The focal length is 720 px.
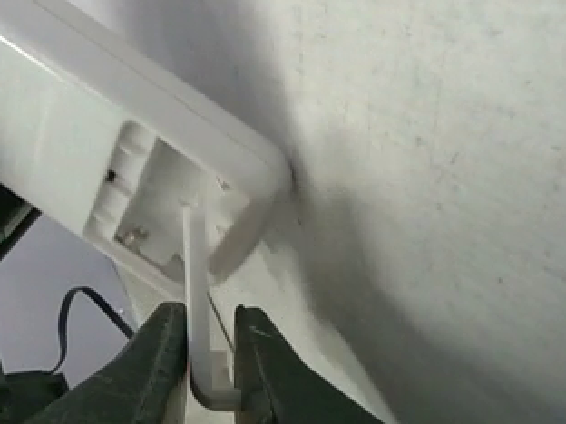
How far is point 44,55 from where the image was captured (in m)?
0.132

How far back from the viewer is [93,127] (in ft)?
0.456

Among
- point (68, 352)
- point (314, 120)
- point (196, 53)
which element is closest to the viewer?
point (314, 120)

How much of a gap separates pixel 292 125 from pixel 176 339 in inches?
1.81

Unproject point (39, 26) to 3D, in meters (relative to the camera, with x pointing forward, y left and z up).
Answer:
(0.132, 0.046, 0.035)

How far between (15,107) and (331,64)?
0.071 m

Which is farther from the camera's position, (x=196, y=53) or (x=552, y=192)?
(x=196, y=53)

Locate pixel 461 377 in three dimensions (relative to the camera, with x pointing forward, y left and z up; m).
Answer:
(0.104, -0.025, -0.024)

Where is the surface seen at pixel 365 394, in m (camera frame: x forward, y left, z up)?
(0.144, -0.016, -0.037)

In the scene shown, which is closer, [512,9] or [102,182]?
[512,9]

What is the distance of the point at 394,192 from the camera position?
106 mm

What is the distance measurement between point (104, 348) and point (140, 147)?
2.294ft

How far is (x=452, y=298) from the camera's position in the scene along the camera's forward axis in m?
0.100

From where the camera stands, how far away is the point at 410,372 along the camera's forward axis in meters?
0.120

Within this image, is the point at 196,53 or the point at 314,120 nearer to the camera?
the point at 314,120

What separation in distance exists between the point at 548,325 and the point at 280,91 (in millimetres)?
73

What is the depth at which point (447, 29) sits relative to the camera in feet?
0.271

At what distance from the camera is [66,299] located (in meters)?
0.726

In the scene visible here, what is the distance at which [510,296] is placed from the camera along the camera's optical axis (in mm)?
87

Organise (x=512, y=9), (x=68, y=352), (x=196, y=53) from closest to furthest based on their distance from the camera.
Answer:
(x=512, y=9)
(x=196, y=53)
(x=68, y=352)

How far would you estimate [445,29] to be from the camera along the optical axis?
0.083m

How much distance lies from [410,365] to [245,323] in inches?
1.16

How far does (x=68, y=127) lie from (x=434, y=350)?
0.083 m
